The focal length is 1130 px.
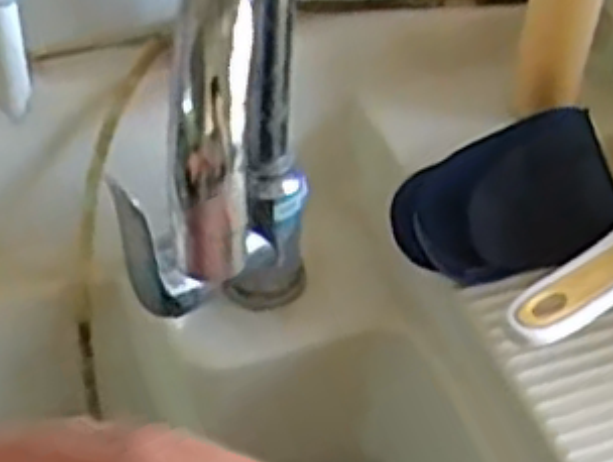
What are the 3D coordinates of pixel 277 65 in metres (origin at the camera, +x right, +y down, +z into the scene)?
(-0.014, -0.078, 0.541)

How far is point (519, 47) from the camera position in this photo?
663 millimetres

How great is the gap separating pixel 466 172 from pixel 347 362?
15.1 cm

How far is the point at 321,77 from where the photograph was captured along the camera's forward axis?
2.301 ft

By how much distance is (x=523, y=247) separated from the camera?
61.6 centimetres

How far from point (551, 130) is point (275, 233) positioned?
0.161m

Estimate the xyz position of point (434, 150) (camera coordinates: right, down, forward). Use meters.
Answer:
(0.076, -0.048, 0.671)

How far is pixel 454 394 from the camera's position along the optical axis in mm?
617

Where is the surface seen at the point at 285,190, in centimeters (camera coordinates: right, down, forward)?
(-1.1, -2.1, 60.0)

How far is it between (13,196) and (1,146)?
0.099ft

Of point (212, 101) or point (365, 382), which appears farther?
point (365, 382)

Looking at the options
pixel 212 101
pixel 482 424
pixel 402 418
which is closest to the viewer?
pixel 212 101

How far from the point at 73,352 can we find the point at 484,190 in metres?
0.261

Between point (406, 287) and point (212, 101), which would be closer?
point (212, 101)

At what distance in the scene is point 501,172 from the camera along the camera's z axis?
24.05 inches

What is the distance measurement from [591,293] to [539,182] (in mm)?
73

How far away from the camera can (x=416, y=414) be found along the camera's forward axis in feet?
2.140

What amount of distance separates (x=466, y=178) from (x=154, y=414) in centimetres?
23.7

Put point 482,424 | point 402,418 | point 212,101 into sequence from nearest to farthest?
point 212,101
point 482,424
point 402,418

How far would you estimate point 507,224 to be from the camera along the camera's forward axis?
61.5 cm

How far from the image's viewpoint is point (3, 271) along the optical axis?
0.667 meters

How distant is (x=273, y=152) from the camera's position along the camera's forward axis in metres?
0.586
